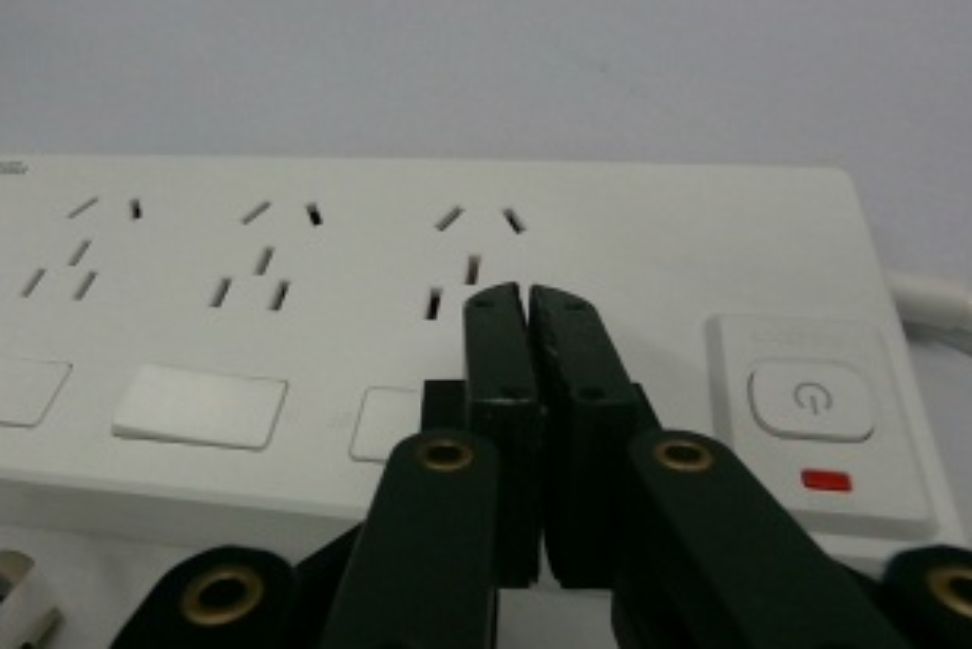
(1) To grasp the power button seen at (808, 394), what opening width is needed (mm)? No need to be exact.
Solution: 17
(2) If I drew a straight line from the power button seen at (808, 394) to the red indicator seen at (818, 479), how long would it be (mm)? No need to be exact.
Solution: 15
